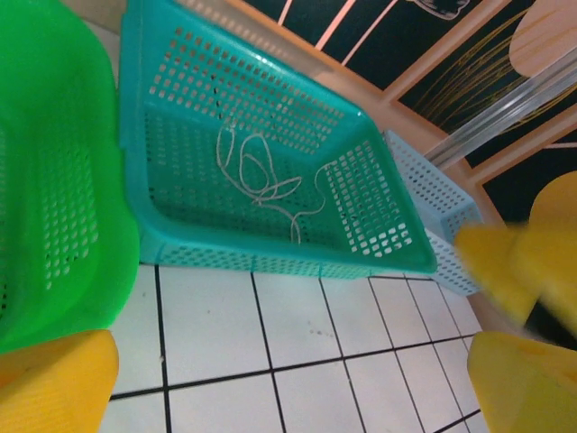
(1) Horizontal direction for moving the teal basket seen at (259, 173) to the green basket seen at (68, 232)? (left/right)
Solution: left
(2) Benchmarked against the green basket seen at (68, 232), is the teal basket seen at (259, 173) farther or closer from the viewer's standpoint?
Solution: farther
